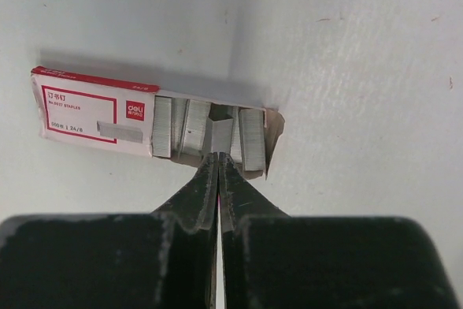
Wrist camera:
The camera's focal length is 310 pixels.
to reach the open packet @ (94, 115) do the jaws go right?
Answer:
Nope
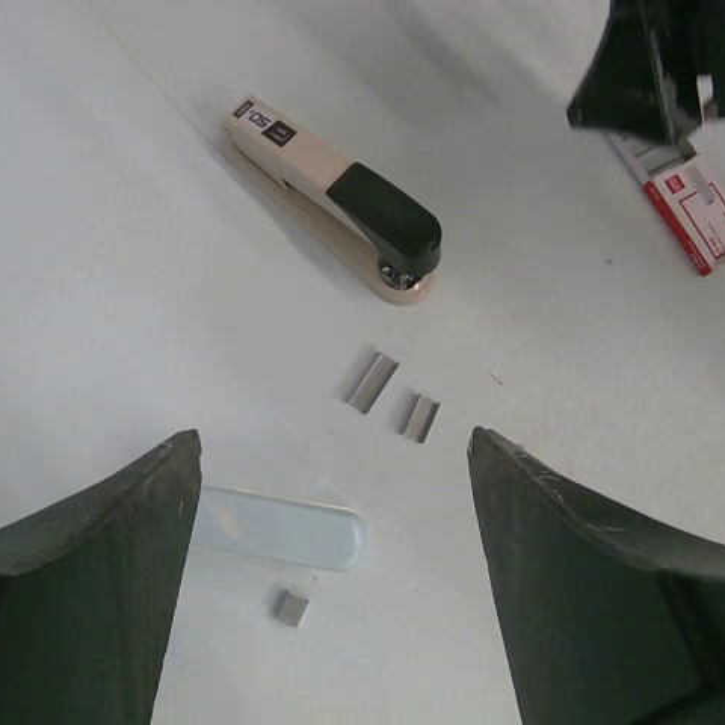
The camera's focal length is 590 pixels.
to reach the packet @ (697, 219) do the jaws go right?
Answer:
Yep
